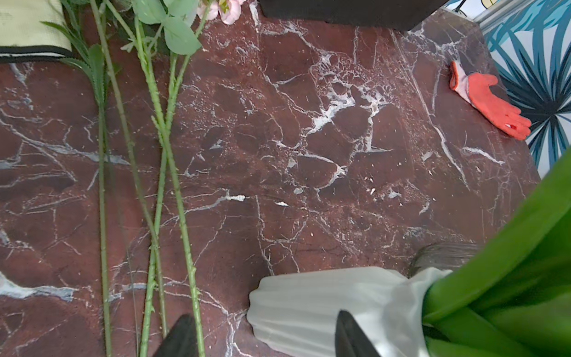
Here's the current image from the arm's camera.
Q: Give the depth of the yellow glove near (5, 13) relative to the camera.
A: ~23.4 centimeters
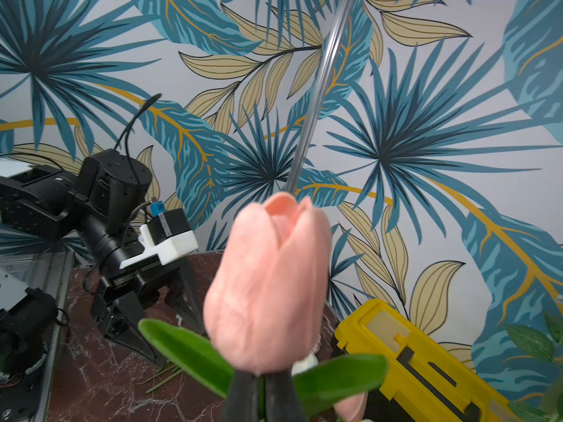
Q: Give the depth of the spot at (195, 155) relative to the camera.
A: ~72.2 centimeters
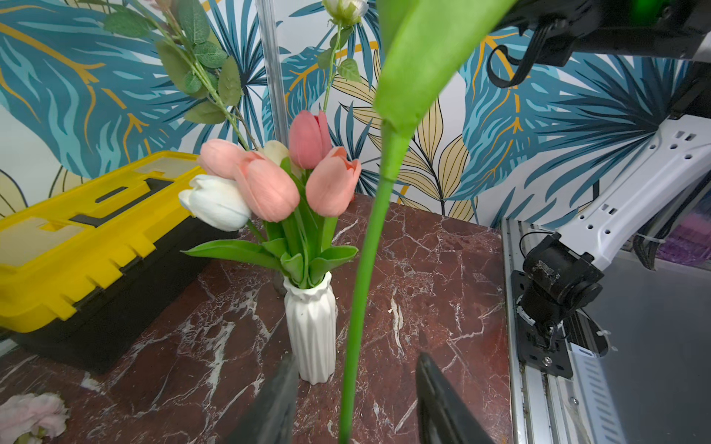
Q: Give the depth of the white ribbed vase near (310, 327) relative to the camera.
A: ~28.2 centimeters
